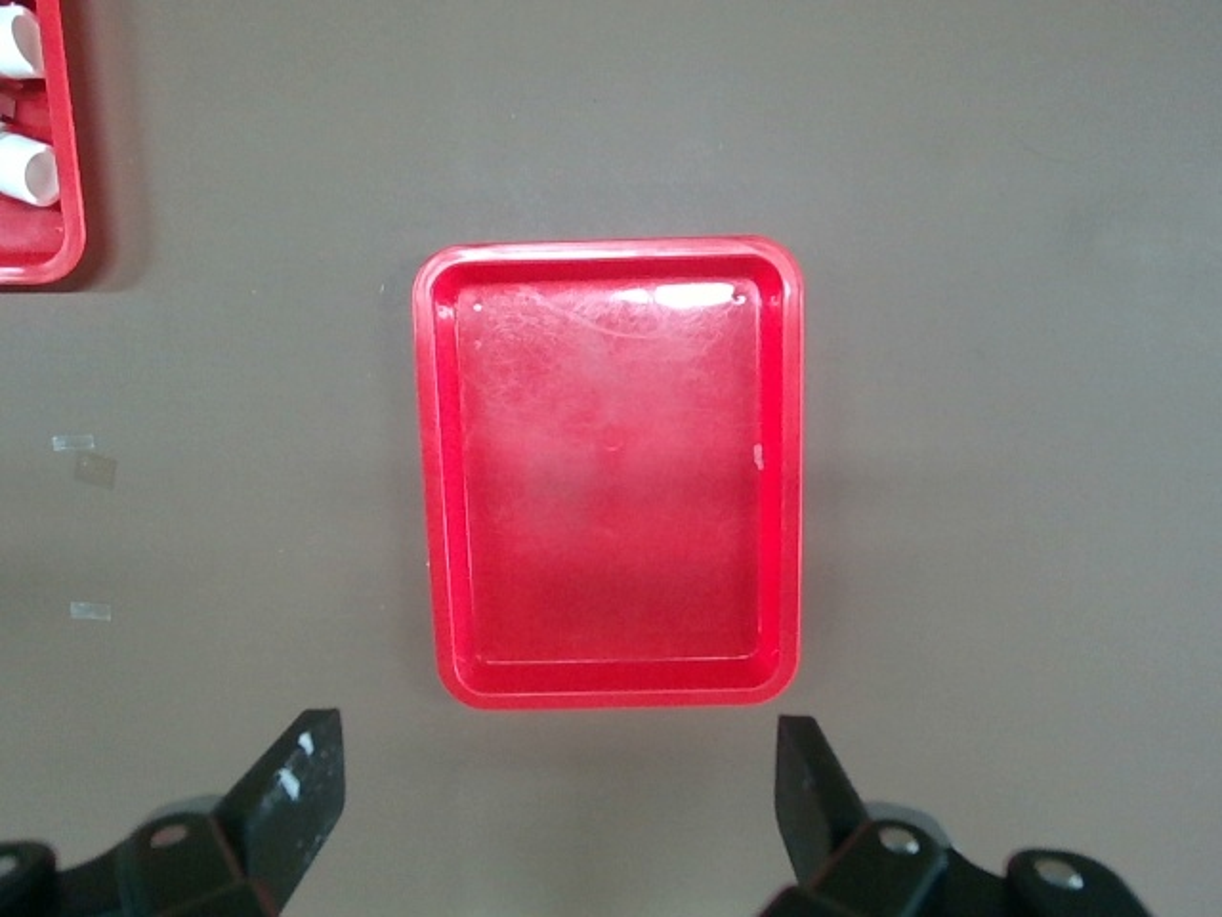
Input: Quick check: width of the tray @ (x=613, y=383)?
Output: 26 centimeters
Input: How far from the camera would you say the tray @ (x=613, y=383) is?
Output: 53 centimeters
